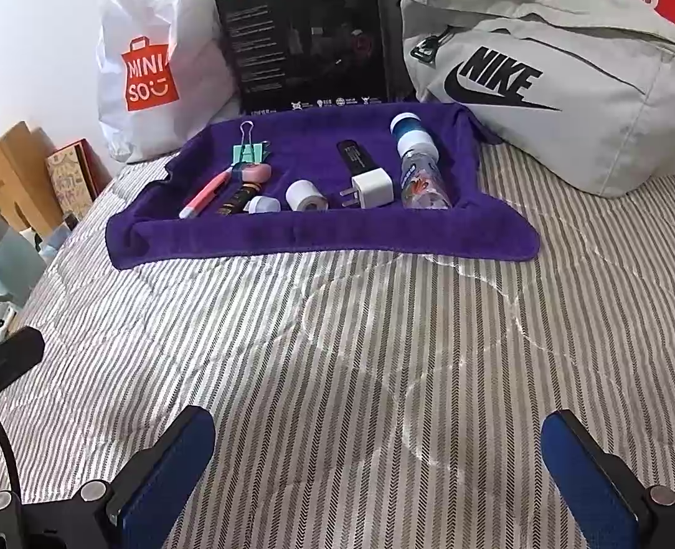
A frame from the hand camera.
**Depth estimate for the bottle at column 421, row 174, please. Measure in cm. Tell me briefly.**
In this image, the depth of the bottle at column 421, row 174 is roughly 29.8 cm.

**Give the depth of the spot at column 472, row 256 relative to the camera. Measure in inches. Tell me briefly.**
Measured from the camera, the spot at column 472, row 256 is 11.0 in away.

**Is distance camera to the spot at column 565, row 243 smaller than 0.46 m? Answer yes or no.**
yes

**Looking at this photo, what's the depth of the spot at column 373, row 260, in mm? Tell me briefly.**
The distance from the camera to the spot at column 373, row 260 is 300 mm.

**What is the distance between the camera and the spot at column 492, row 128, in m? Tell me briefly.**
The spot at column 492, row 128 lies at roughly 0.368 m from the camera.

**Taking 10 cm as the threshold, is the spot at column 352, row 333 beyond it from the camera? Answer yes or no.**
yes

